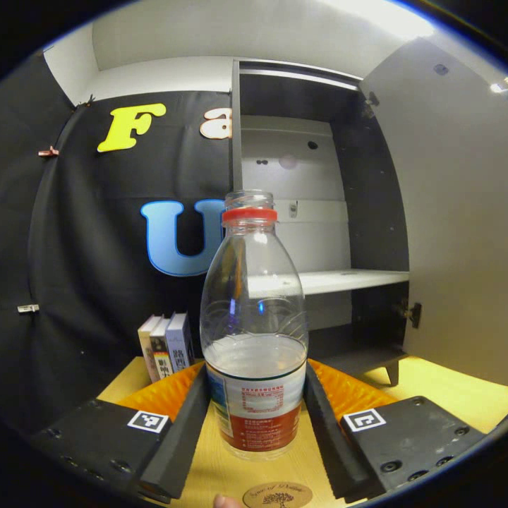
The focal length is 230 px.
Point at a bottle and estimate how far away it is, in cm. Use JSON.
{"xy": [254, 332], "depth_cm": 9.9}
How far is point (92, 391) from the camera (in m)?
0.634
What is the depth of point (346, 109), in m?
0.537
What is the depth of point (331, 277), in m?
0.457
